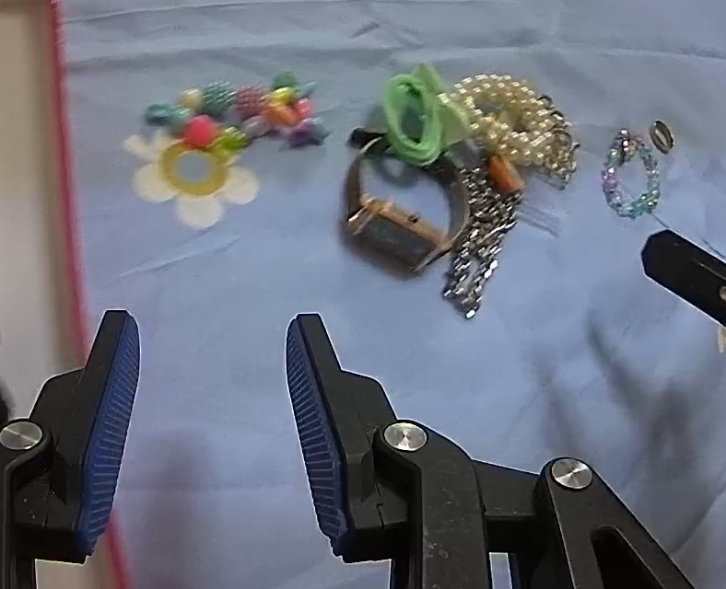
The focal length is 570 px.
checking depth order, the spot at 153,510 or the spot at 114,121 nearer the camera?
The nearer one is the spot at 153,510.
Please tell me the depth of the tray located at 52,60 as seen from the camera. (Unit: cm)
About 18.2 cm from the camera.
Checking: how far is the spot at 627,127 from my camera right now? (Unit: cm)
The depth is 34.6 cm.
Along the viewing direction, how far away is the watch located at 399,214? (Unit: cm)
Roughly 21.4 cm from the viewpoint.
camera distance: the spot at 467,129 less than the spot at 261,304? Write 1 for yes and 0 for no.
0
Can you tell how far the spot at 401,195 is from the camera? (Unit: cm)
Approximately 24.3 cm.
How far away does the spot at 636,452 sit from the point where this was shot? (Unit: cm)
I'd estimate 24.9 cm.
